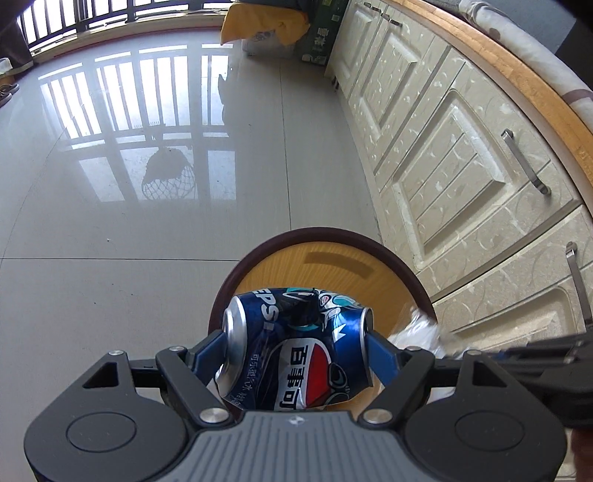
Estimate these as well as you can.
[INFO] the green box at [326, 33] depth (from camera): 85.7 cm.
[INFO] the crushed blue Pepsi can at [296, 349] depth value: 13.1 cm.
[INFO] depth to the glossy grey tile floor at [129, 241]: 53.1 cm.
